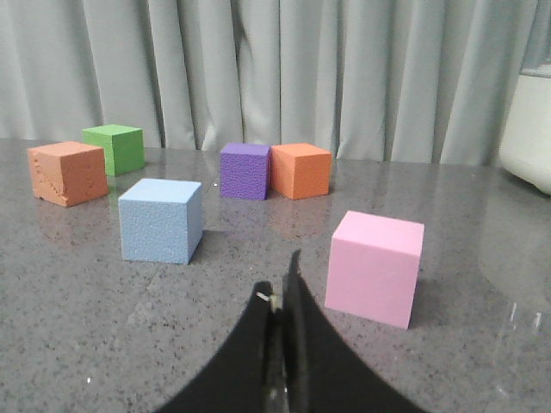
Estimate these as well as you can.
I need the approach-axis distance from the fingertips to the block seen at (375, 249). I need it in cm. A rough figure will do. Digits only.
17

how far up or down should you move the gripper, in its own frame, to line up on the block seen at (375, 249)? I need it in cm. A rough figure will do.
down by 7

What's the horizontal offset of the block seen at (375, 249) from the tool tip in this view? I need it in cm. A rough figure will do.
right by 7

